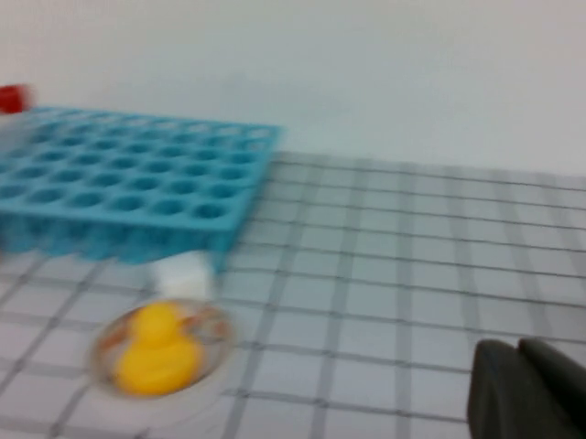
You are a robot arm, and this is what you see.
Which vertical edge of the picture, right or left, is nearest to the yellow rubber duck?
=> left
If the gripper is at the image centre, which way, right or left, must it move in the image to reach the yellow rubber duck?
=> left
